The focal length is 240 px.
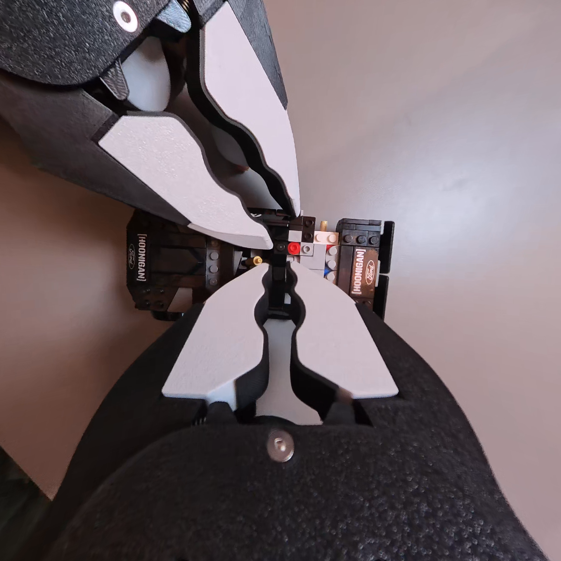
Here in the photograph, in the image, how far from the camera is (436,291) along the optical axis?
0.581 ft

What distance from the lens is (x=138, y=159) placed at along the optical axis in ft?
0.285

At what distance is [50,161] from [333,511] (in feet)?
0.388

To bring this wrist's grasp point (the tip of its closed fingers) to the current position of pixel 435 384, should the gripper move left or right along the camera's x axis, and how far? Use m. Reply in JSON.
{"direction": "right", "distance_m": 0.043}

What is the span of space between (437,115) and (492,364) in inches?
7.49

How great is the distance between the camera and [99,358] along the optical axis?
0.175m

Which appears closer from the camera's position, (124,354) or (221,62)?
(221,62)

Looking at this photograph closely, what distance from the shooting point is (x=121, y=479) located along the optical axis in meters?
0.045

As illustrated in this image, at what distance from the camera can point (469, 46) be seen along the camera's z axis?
0.159m

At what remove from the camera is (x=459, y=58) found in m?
0.159

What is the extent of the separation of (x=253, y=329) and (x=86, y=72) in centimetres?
9.2

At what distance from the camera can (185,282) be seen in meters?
0.143

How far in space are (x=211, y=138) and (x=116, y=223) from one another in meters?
0.089

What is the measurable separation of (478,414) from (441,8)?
0.294 m

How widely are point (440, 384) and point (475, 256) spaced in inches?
6.11

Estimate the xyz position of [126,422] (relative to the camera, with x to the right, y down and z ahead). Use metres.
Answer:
(-0.037, 0.034, 0.057)

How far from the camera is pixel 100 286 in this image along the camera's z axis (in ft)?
0.556

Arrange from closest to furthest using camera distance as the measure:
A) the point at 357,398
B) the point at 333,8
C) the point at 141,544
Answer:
the point at 141,544 < the point at 357,398 < the point at 333,8

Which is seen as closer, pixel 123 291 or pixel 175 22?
pixel 175 22

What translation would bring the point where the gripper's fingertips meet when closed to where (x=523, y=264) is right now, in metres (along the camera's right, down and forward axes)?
(0.183, -0.004, 0.032)

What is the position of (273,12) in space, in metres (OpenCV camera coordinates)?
(-0.004, -0.174, 0.153)

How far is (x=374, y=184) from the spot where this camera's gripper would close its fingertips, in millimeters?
93

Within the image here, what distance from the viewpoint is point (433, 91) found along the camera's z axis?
16.1cm

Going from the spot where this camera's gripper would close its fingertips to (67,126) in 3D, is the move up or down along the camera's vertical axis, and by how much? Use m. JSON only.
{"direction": "up", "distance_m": 0.040}

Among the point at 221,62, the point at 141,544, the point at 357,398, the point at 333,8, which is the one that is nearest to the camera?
the point at 141,544

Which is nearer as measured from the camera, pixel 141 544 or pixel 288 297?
pixel 141 544

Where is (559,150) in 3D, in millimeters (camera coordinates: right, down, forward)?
(199, -93, 168)
